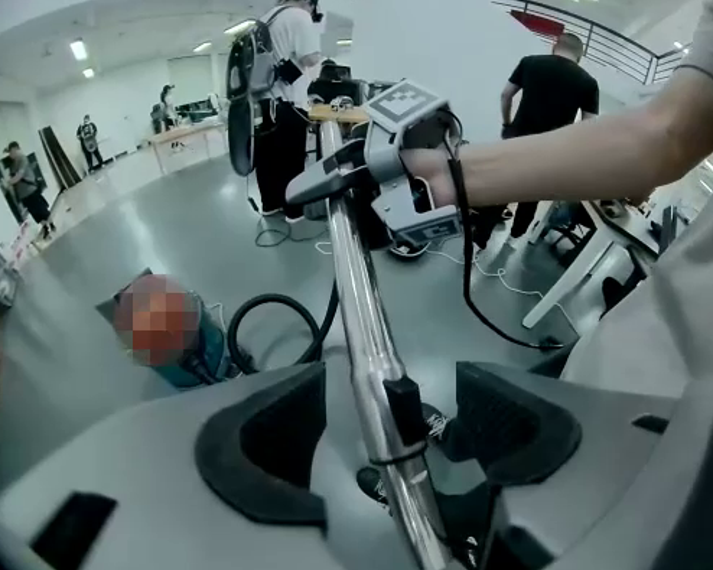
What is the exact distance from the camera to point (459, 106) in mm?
2518

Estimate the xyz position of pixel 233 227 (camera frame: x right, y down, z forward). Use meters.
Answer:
(-0.958, -0.419, 1.571)

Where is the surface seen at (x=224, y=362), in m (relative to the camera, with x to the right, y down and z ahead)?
(-0.546, 0.326, 0.845)

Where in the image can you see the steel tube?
[360, 305]

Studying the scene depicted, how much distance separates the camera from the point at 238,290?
3.987 feet

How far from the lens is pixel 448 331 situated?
1.083 m

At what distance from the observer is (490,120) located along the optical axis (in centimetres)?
244.4

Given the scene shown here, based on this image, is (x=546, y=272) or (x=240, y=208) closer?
(x=546, y=272)

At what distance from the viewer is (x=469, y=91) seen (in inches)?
90.38

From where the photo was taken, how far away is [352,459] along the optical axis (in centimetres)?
72.3

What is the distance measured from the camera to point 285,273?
1.309 metres

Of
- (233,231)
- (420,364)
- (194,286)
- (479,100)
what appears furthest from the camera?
(479,100)

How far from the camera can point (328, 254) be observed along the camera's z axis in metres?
1.431

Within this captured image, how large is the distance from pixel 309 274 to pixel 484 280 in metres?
1.143

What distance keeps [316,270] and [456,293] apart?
0.870 metres

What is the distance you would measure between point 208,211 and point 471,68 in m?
3.959

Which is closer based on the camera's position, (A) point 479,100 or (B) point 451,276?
(B) point 451,276

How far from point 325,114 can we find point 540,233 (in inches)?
82.74
